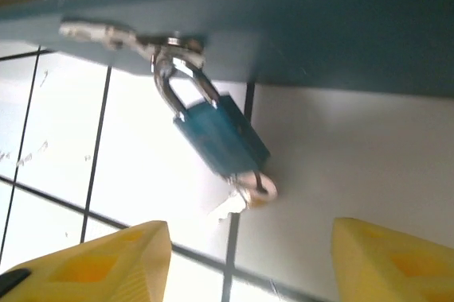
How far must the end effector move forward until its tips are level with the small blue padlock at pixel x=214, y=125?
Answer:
0.5 inches
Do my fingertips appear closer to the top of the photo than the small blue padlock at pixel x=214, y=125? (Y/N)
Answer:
N
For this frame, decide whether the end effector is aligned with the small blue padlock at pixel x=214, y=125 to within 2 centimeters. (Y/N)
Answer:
N
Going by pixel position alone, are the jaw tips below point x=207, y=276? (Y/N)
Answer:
N
